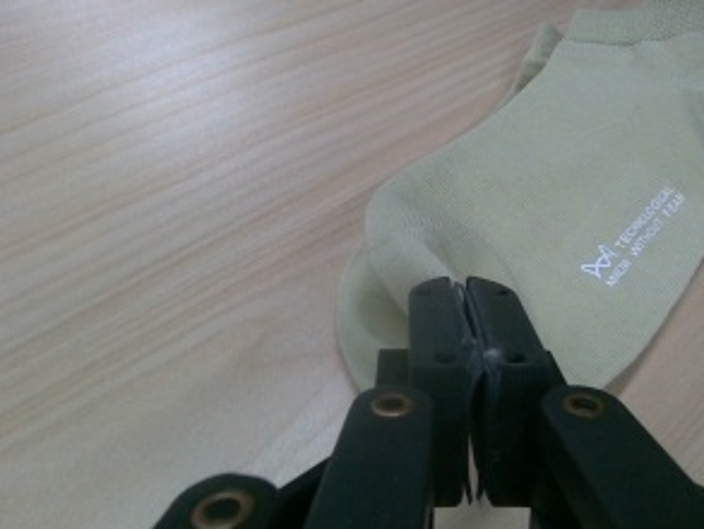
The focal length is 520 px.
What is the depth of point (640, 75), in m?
0.206
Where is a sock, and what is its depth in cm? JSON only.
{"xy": [573, 203], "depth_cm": 17.5}
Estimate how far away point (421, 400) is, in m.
0.071
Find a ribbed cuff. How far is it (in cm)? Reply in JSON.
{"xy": [623, 32], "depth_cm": 21.5}
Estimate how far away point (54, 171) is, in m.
0.167
